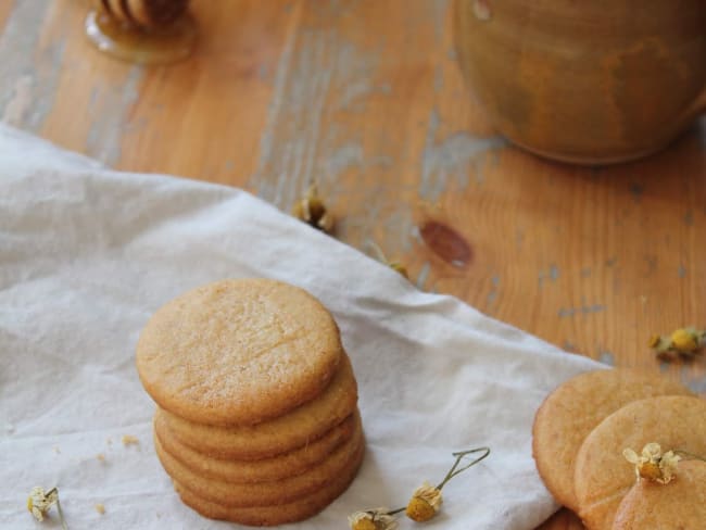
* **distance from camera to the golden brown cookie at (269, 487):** 19.0 inches
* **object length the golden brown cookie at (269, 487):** 2.1 inches
